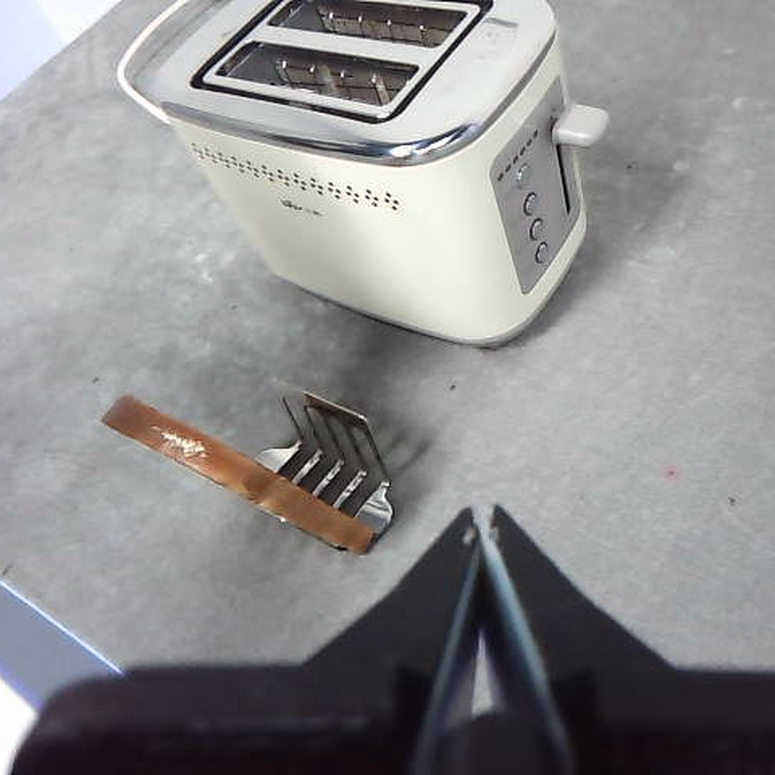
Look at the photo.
Q1. Which way should you move, and how far in each direction, so you point directly at the toaster at <389, 146>?
A) left: 0.048 m; down: 0.051 m
B) right: 0.048 m; down: 0.051 m
C) right: 0.048 m; up: 0.051 m
D) left: 0.048 m; up: 0.051 m
A1. D)

Q2. How far is it, along the gripper's heading, from the fingertips to the toaster at <389, 146>?
A) 0.286 m
B) 0.184 m
C) 0.443 m
A2. A)

